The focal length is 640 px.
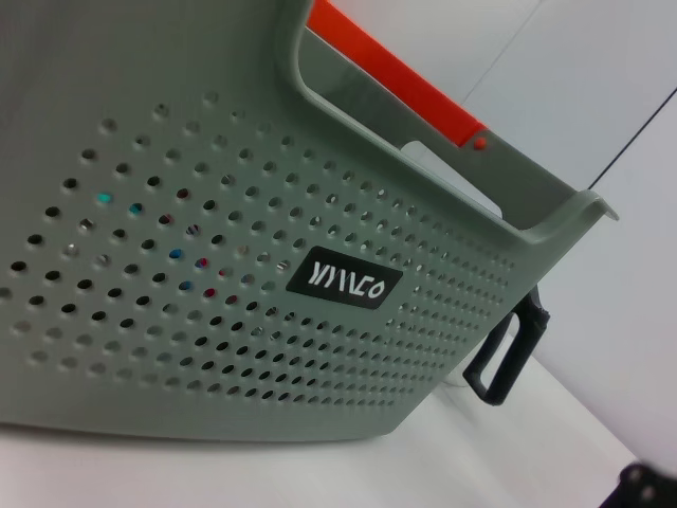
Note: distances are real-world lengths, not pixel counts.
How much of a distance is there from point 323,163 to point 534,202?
0.24 meters

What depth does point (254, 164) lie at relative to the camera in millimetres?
201

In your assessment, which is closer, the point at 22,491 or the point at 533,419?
the point at 22,491

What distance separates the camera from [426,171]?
0.23 meters

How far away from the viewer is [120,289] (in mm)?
208

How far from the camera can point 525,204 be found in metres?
0.41

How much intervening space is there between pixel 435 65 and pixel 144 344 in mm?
435

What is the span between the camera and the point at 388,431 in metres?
0.39

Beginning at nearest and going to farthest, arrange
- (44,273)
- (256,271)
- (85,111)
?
(85,111) < (44,273) < (256,271)

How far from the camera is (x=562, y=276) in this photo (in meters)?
0.94

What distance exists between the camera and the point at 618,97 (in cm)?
79.6

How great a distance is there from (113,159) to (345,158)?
0.246 feet

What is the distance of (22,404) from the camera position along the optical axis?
0.22 metres

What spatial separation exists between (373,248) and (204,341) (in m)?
0.07

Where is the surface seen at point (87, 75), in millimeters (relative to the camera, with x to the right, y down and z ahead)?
(-60, -45, 160)

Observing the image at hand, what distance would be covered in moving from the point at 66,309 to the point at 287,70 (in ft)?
0.33

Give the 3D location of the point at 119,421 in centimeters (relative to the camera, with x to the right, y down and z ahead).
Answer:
(-8.0, 6.2, 24.4)

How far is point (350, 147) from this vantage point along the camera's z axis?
0.698 feet

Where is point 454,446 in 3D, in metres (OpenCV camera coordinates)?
(0.090, 0.138, 0.475)

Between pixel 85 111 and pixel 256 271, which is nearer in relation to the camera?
pixel 85 111

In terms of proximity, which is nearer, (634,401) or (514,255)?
(514,255)

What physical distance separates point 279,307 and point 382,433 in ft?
0.56

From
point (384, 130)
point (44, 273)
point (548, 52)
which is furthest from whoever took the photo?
point (548, 52)
